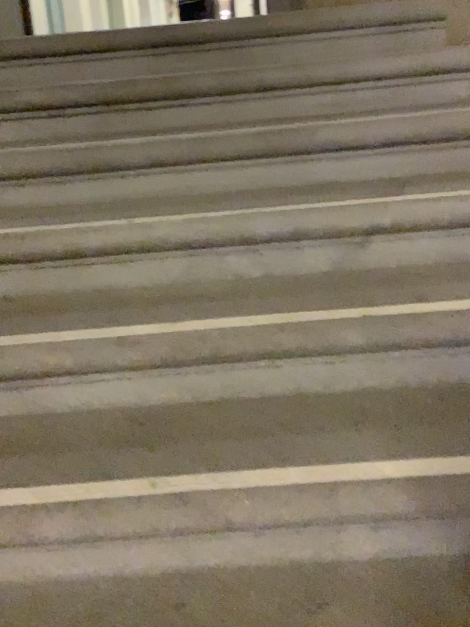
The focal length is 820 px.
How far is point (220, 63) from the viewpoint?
2405mm

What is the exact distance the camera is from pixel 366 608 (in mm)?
1220

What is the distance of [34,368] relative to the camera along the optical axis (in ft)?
5.28

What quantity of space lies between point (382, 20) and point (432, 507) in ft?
5.82

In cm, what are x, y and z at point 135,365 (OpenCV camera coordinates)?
(-19, 10, 157)

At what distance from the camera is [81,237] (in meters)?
1.85

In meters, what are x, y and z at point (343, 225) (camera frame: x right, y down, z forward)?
(0.24, -0.19, 1.80)

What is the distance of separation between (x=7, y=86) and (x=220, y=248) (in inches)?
41.6

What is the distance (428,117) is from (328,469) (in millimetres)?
1201

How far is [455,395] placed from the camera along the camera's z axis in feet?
4.98

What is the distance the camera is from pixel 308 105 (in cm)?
228

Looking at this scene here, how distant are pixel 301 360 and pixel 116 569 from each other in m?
0.50

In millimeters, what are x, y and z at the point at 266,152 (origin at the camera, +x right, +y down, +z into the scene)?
(82, -422, 2121)

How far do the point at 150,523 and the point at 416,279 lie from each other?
2.54 feet

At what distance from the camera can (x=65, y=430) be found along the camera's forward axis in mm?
1510

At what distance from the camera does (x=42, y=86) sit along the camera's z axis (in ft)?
7.97

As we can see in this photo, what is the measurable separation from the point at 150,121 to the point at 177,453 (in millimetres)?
1147

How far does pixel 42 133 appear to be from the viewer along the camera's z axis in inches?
86.4
